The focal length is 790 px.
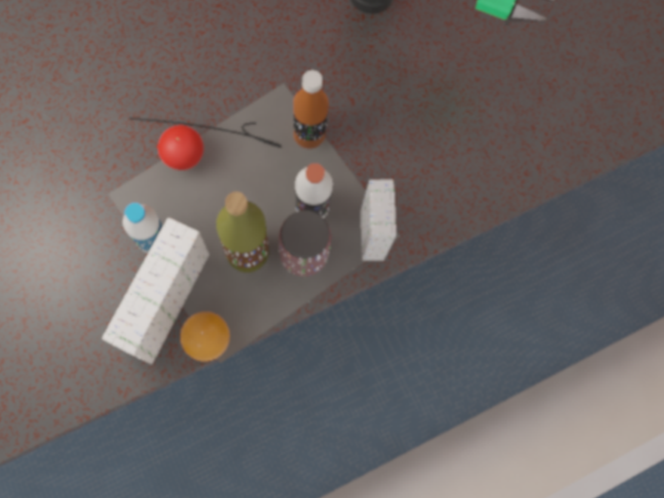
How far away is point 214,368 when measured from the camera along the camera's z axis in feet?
6.899

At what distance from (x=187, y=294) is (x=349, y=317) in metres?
0.849

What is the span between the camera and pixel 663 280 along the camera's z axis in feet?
7.272

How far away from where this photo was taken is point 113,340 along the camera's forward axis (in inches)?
46.83

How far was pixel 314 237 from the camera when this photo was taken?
1259mm

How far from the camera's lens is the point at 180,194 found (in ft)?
4.626

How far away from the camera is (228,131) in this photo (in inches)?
56.63

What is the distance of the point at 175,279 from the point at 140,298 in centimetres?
6.1

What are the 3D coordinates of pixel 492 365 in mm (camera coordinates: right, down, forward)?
(426, 307, 2140)

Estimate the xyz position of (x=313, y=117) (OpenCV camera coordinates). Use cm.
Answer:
(-3.1, -21.9, 130.5)

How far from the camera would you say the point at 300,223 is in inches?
49.75

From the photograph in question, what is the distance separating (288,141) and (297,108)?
0.147 meters

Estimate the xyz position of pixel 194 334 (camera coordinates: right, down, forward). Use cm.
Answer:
(-22.1, 13.6, 128.3)

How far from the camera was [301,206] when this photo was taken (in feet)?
4.402

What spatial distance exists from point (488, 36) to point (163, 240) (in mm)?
751

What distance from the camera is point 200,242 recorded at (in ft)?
4.199
